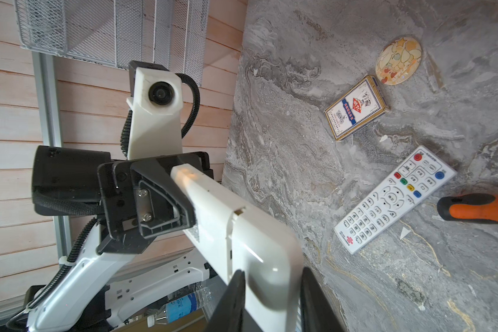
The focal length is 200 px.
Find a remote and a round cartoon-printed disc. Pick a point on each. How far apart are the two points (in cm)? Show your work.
Remote: at (421, 173), depth ≈ 25.1 cm
Round cartoon-printed disc: at (397, 64), depth ≈ 27.8 cm
Gap across the image ≈ 14.5 cm
Depth gap = 27.8 - 25.1 = 2.7 cm
Distance = √(gap across the image² + depth gap²) = √(14.5² + 2.7²) = 14.7 cm
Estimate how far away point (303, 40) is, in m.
0.416
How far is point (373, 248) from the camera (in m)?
0.318
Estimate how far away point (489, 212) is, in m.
0.201
